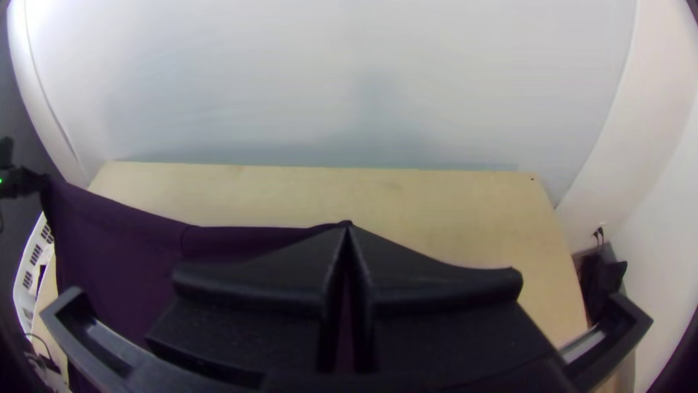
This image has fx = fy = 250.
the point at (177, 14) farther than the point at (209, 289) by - 10.3 in
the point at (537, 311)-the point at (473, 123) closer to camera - the point at (537, 311)
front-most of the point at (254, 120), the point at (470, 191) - the point at (470, 191)
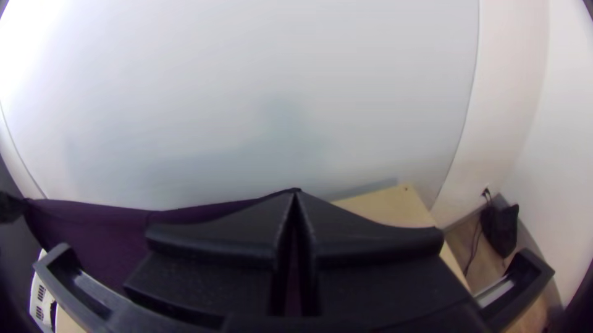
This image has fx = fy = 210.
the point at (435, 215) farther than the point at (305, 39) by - 19.8 in
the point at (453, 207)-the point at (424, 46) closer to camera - the point at (424, 46)
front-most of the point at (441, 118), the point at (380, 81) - the point at (380, 81)
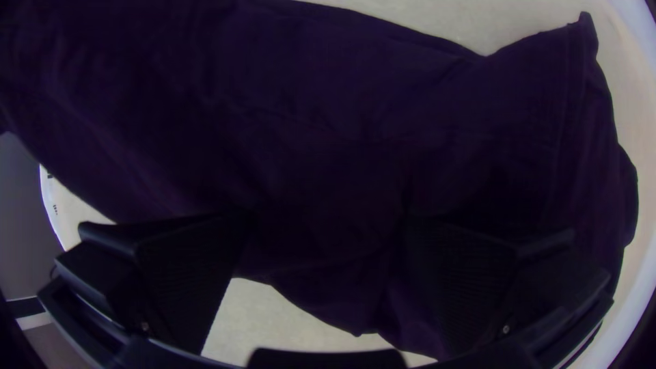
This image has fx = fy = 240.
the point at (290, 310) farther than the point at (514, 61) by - 1.7 in
